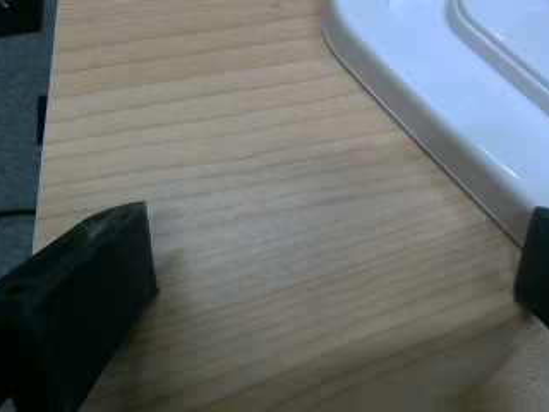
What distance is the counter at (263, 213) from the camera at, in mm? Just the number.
110
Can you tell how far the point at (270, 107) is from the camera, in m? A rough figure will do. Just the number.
0.13
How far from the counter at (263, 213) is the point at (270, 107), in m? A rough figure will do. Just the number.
0.04
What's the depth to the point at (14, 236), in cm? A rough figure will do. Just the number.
84
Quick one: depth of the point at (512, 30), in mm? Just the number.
124
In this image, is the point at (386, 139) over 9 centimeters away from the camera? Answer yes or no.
yes
